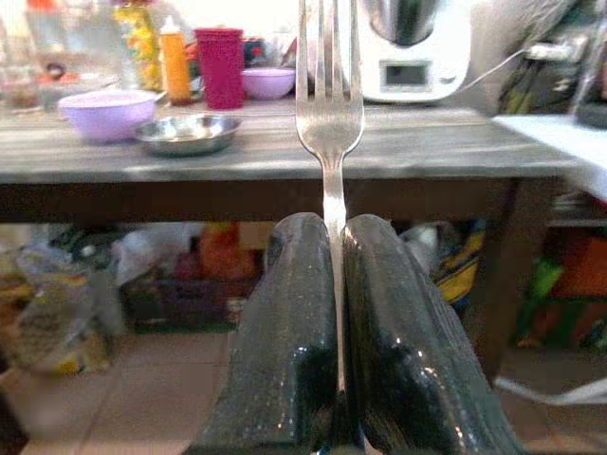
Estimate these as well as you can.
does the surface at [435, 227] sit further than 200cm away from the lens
Nope
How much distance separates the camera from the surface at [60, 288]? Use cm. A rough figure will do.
94
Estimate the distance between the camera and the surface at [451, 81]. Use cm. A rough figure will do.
82
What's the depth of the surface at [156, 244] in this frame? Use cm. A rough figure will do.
115
